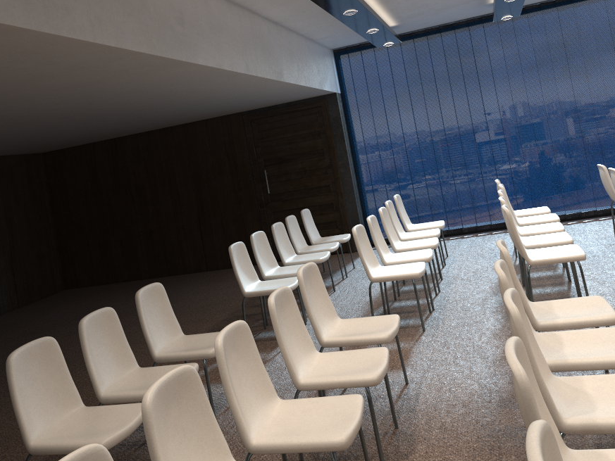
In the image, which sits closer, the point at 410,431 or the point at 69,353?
the point at 410,431

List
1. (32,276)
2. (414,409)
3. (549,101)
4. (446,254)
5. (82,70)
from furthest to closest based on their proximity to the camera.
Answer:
(32,276) > (549,101) > (446,254) > (82,70) > (414,409)

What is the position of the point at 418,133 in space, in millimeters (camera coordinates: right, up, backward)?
(1683, 1463, -9235)

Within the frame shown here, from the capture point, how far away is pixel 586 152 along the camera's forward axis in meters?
8.65

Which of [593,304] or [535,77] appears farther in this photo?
[535,77]

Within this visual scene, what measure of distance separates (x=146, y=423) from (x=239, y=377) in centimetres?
77

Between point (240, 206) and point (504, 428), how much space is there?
6996mm

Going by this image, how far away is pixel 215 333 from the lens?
14.8 feet

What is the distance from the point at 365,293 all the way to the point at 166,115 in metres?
3.65

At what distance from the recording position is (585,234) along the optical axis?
25.8 ft

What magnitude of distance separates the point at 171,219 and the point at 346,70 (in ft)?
12.5

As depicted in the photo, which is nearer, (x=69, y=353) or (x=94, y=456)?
(x=94, y=456)

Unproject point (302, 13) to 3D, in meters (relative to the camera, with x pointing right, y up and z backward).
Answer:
(-0.05, 2.39, -6.55)

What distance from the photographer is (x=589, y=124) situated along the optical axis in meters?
8.59

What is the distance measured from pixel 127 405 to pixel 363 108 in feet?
22.5

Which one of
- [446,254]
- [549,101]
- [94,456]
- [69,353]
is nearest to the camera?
[94,456]

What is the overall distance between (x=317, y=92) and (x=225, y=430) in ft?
18.7

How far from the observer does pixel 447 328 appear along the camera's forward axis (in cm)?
525

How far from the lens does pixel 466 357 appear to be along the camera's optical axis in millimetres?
4538

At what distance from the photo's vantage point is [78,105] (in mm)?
5827

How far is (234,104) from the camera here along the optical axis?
8.36 meters

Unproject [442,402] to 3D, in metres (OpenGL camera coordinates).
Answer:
(0.80, -1.01, -3.90)

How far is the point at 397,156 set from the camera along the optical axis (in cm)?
939
